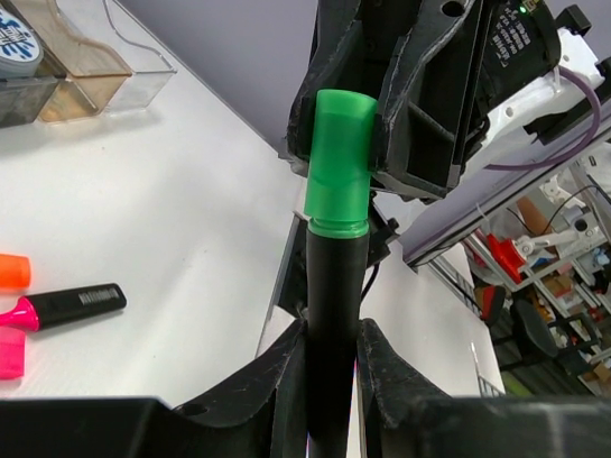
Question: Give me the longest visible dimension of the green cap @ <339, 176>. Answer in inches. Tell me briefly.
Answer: That's around 1.4 inches.

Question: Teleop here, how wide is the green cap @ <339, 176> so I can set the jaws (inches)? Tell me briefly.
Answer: Approximately 0.6 inches.

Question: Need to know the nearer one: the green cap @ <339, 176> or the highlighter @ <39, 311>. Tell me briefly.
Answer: The green cap, it seems.

